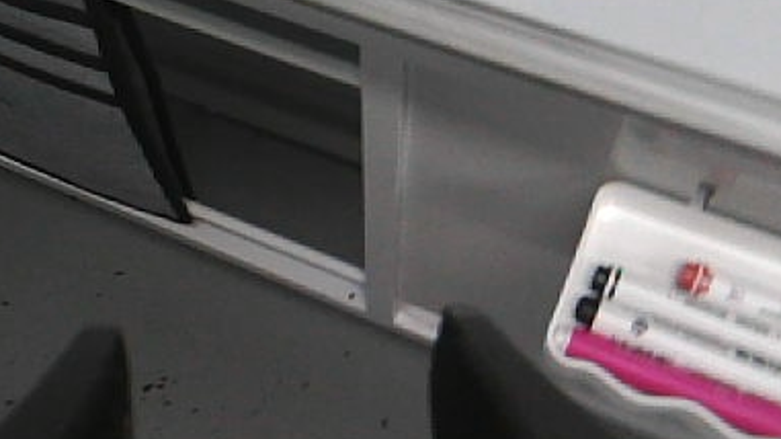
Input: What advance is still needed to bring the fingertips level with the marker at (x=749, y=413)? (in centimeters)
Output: 23.0
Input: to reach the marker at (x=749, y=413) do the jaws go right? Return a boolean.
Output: true
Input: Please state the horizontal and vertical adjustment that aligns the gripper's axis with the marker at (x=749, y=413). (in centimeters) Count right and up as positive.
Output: [18.5, -17.8]
